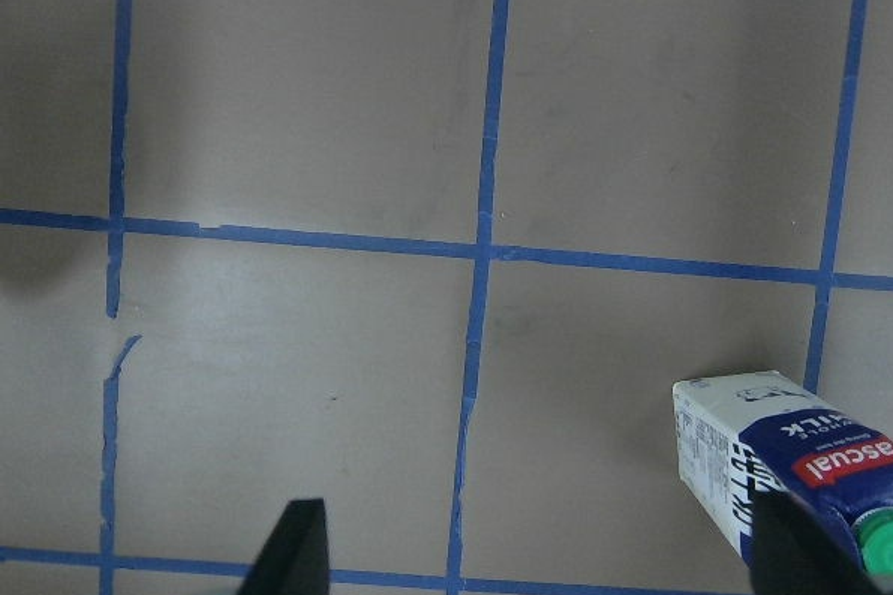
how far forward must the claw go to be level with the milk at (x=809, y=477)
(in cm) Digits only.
15.6
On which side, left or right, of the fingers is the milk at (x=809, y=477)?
right
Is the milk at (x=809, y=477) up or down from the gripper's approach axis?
down
